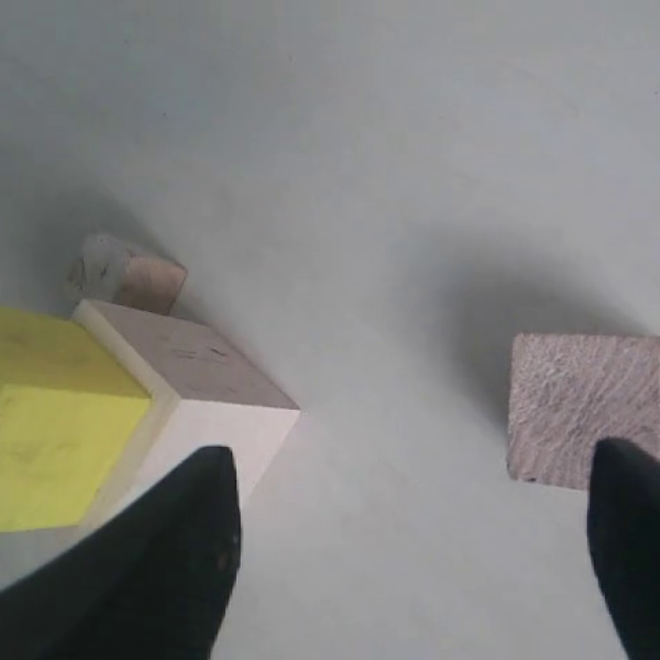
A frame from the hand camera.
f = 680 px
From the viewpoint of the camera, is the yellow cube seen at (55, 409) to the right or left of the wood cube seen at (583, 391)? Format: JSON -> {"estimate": "left"}
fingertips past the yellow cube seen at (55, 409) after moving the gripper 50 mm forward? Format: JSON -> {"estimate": false}
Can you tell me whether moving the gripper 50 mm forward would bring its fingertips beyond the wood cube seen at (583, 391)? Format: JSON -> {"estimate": false}
